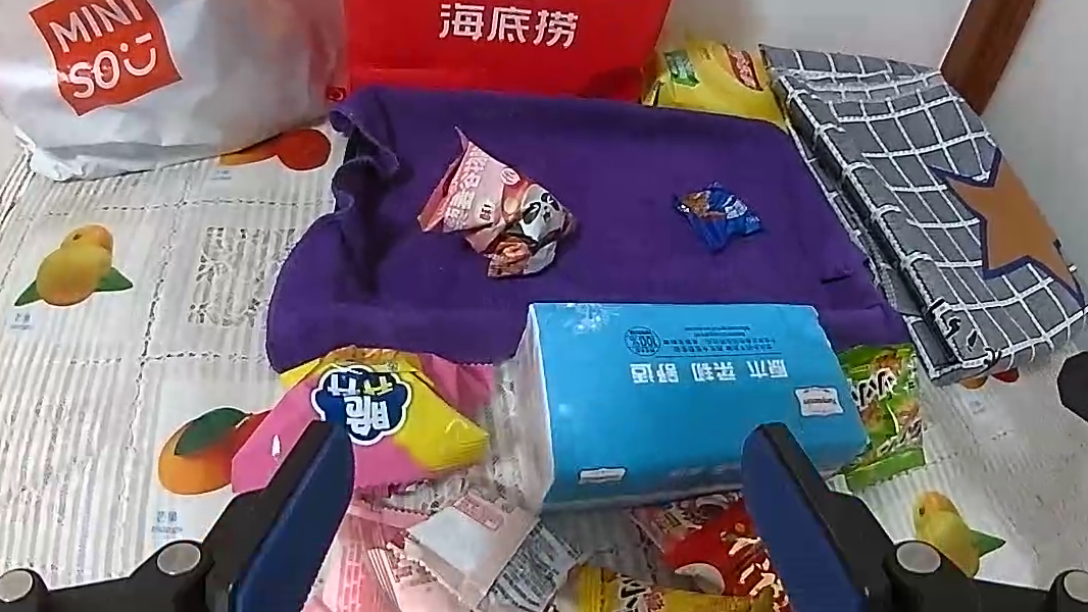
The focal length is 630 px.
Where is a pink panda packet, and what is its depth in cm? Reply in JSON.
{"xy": [503, 217], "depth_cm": 33.9}
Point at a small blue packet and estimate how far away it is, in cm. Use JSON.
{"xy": [718, 217], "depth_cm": 41.7}
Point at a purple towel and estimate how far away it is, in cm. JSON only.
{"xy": [598, 210], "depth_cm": 42.2}
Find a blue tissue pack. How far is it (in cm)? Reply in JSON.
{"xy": [682, 399], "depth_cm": 26.0}
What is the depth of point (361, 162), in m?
0.36
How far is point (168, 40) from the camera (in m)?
0.31
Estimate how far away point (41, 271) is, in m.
0.30
